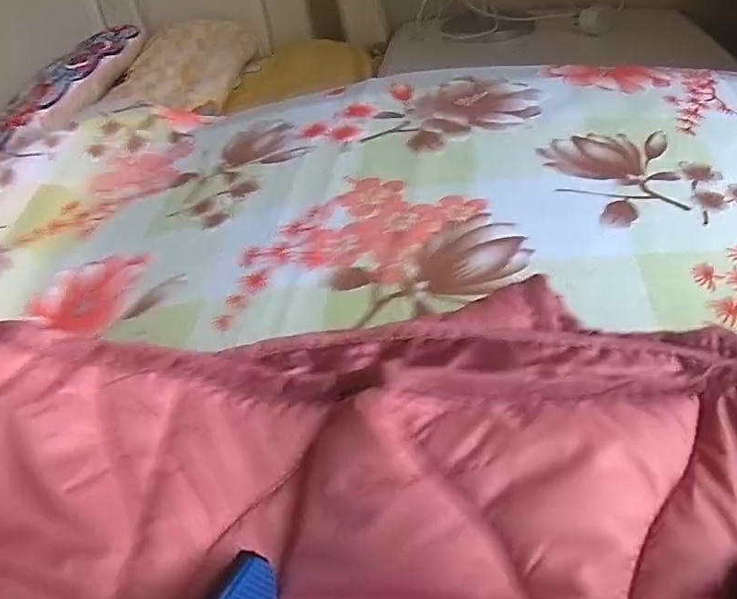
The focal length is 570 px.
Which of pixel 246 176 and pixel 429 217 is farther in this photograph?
pixel 246 176

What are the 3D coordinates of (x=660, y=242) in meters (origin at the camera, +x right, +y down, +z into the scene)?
(0.113, -0.026, 0.204)

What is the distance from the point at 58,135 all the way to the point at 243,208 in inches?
7.99

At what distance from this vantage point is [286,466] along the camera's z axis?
13.1 cm

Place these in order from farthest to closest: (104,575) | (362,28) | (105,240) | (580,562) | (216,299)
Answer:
(362,28)
(105,240)
(216,299)
(104,575)
(580,562)

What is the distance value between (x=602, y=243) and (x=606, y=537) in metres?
0.14

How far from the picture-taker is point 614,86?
0.31 meters

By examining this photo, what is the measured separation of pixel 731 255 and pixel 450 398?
144 millimetres

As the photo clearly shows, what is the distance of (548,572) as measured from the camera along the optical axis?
91mm

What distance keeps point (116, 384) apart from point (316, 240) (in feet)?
0.39

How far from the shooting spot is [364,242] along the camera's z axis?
24.1 cm

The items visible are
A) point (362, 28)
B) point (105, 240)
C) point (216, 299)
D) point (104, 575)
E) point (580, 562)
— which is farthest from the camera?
point (362, 28)

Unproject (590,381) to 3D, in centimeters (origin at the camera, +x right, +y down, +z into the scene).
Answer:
(4.9, 1.8, 12.0)

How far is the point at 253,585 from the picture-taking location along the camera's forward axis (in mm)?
99

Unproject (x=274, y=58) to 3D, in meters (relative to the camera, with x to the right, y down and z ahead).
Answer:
(-0.178, -0.410, 0.911)

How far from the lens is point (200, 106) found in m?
0.77

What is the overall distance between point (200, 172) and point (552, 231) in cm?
21.4

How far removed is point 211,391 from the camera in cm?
15.0

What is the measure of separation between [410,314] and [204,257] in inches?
4.49

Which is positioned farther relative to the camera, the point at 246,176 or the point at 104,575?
the point at 246,176

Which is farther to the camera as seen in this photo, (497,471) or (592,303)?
(592,303)

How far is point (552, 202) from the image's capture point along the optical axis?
0.23 m

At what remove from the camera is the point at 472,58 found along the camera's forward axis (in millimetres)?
765
